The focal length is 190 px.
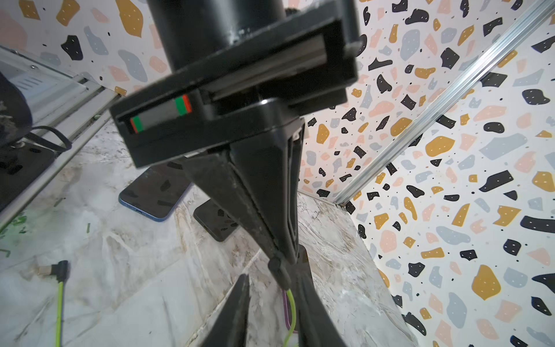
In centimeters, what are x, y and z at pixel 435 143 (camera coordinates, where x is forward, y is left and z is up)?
(56.4, -47.2, 7.7)

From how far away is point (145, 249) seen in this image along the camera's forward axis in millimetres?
257

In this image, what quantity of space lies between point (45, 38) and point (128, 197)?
0.347 meters

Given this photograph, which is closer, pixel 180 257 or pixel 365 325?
pixel 180 257

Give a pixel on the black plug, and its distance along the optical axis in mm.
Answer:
[278,268], 102 mm

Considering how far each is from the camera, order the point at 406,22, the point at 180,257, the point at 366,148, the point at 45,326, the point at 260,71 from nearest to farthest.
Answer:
the point at 260,71, the point at 45,326, the point at 180,257, the point at 406,22, the point at 366,148

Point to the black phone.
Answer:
[214,223]

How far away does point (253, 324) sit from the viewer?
0.883 feet

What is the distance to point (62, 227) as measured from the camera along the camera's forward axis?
0.732 feet

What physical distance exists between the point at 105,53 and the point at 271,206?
0.506 metres

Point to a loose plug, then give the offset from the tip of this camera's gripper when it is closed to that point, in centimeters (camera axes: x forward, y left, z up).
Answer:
[61, 266], offset (10.2, 21.6, -3.9)

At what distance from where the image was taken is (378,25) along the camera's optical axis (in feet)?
1.453

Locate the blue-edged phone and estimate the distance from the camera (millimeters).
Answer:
(153,195), 306 millimeters

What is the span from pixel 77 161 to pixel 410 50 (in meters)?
0.712

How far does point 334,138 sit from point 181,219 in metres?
0.476

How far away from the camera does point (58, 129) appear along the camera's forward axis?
0.979 ft

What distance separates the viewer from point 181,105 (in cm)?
7.0

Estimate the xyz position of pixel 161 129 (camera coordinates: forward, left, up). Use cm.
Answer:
(7.6, 4.4, 1.5)

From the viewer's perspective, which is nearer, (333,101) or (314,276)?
(333,101)

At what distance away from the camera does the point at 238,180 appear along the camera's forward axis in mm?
79

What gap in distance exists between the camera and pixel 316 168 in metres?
0.664
